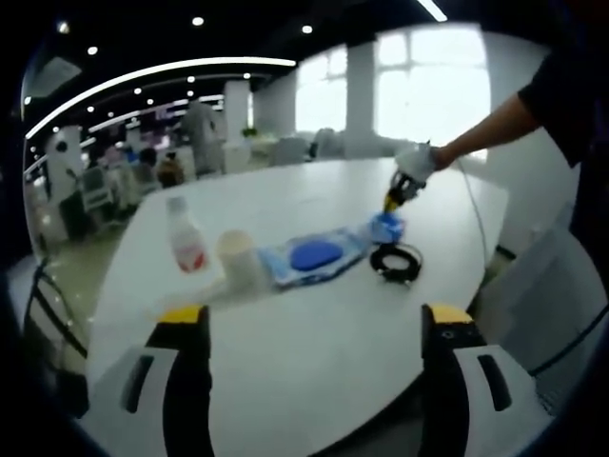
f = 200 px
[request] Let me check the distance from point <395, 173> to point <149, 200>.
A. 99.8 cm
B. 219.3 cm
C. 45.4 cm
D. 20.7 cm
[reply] A
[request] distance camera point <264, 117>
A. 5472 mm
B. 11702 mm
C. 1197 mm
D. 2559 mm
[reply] A
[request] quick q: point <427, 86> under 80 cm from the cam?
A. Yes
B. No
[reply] B
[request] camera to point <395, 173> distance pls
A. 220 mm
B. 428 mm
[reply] B
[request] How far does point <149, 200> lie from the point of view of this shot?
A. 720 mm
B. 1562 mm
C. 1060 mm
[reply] A
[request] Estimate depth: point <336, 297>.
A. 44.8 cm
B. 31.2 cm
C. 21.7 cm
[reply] B
